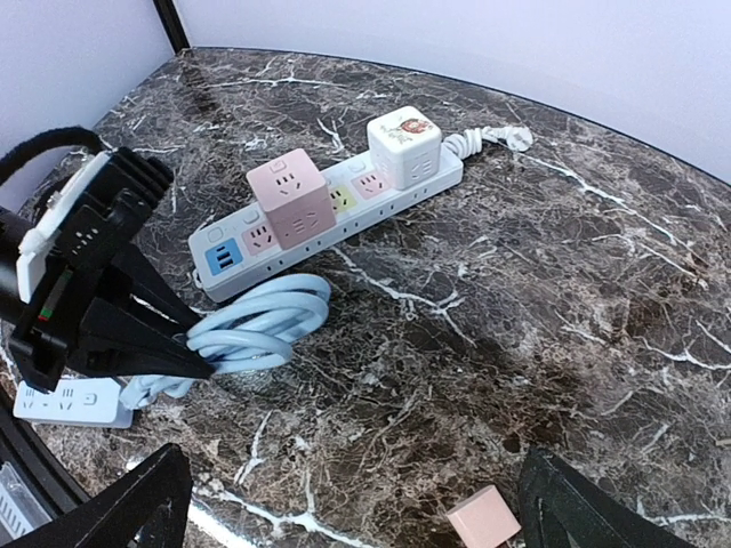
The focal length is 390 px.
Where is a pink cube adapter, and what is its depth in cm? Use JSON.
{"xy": [295, 196], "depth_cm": 32.2}
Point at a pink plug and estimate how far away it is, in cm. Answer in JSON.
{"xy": [484, 517], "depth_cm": 23.6}
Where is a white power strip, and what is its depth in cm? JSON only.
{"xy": [331, 211], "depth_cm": 35.8}
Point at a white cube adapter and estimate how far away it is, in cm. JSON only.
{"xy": [402, 146], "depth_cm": 34.1}
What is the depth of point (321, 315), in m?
0.190
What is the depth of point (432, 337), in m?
0.341
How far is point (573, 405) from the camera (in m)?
0.293
